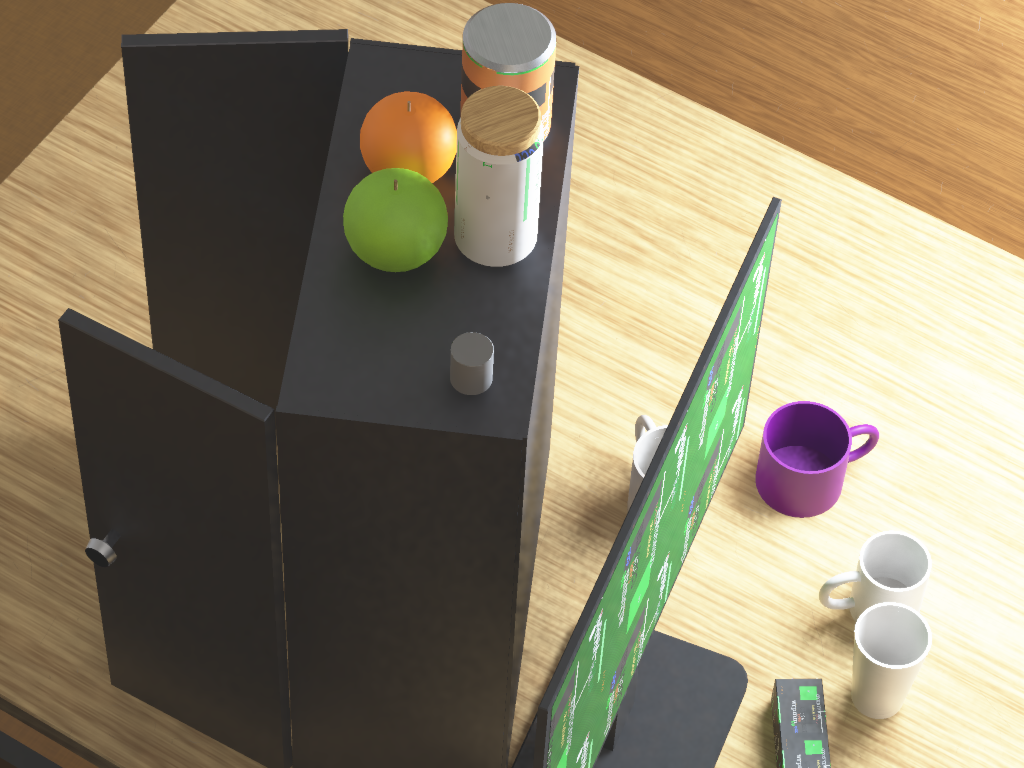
Find the depth of the cup at (887, 657). I need it in cm. Tell me briefly. Around 280cm.
what depth is the mug at (883, 574) at
I need it in cm. Answer in a sentence. The camera is 288cm from the mug at (883, 574).
what is distance of the spot at pixel (138, 644) to the camera
I need it in cm. Answer in a sentence. It's 269cm away.
Next, the distance between the mug at (883, 574) and the jar at (498, 176). I need it in cm. Tell me briefly. Approximately 78cm.
checking depth order, the jar at (498, 176) or the spot at pixel (632, 715) nearer the camera? Tell me briefly. the jar at (498, 176)
What distance is the spot at pixel (583, 417) from the camera at (cm)? Tell me briefly. Close to 299cm.
From the camera, how far is the spot at pixel (153, 673) (cm)? Tell me briefly. Somewhere near 272cm.
Straight-line distance, the cup at (887, 657) to the spot at pixel (138, 646) (cm)? Tell me briefly. 69cm or so.
